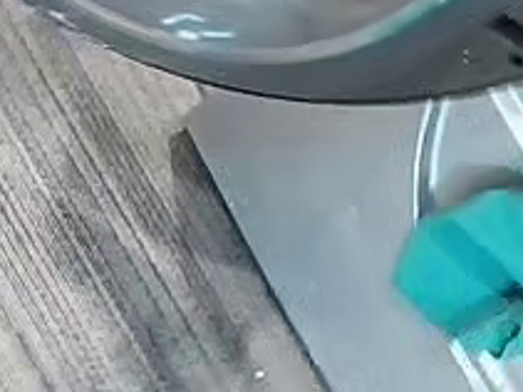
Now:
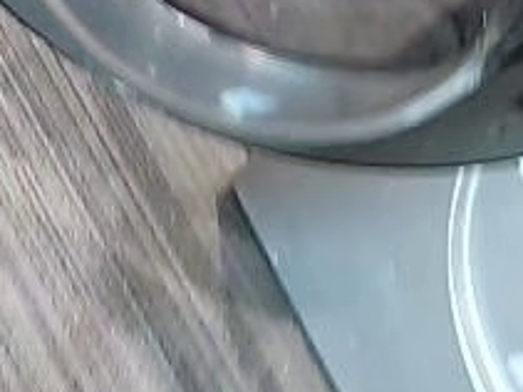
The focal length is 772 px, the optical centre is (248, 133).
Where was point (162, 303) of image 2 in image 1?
[112, 251]
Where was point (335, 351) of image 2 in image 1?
[294, 295]
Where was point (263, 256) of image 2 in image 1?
[220, 201]
